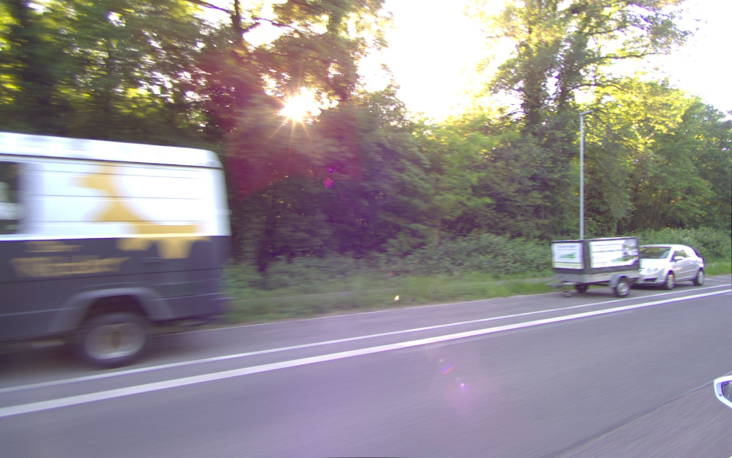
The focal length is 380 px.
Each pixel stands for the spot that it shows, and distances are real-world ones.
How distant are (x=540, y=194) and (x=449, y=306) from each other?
59.4 feet

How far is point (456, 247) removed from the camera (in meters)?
16.2

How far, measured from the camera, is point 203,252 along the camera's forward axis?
5.06 m

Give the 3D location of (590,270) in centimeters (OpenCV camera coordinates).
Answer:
(618, 104, 1046)

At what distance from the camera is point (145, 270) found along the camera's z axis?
4648mm

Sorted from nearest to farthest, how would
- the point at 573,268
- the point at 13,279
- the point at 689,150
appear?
the point at 13,279 → the point at 573,268 → the point at 689,150

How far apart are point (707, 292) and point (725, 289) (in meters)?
1.21

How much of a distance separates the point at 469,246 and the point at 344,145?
8848 millimetres

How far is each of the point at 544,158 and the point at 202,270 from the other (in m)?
23.7

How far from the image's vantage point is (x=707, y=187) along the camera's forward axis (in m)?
35.7

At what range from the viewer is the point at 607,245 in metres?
10.6

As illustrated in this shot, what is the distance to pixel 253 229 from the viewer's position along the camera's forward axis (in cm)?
1377

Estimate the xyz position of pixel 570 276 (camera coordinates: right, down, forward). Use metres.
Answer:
(5.79, 1.23, 10.79)

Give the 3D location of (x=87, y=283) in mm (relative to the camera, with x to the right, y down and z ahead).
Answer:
(-3256, 568, 4337)

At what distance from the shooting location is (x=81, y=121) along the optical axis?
1167cm

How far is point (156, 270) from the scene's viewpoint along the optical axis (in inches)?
187

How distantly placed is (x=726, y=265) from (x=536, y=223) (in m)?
9.96

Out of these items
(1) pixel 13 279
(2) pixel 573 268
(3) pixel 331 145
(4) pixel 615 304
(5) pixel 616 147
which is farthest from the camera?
(5) pixel 616 147

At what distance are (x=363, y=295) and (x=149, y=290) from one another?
5.33m

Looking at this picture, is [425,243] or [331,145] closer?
[331,145]

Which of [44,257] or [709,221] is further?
[709,221]

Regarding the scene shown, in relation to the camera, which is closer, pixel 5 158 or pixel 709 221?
pixel 5 158

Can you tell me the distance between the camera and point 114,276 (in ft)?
14.8
